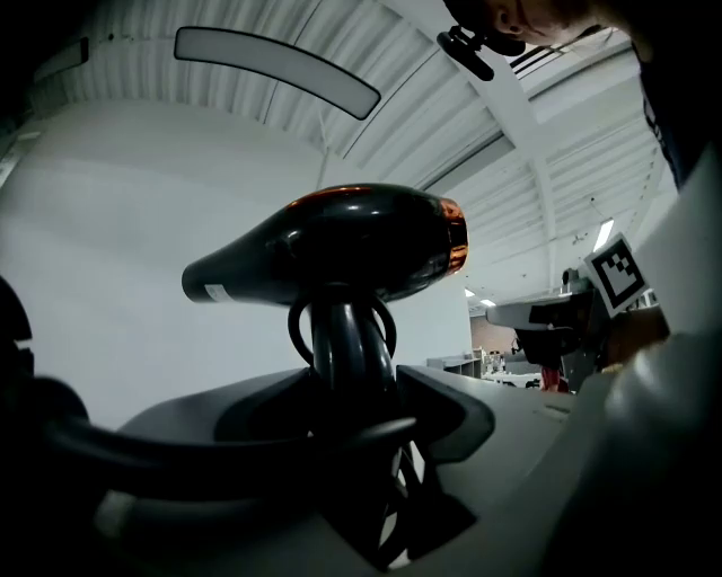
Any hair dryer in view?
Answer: yes
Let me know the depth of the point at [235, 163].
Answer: 70.8 centimetres
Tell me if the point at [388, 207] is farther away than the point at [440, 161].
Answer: no
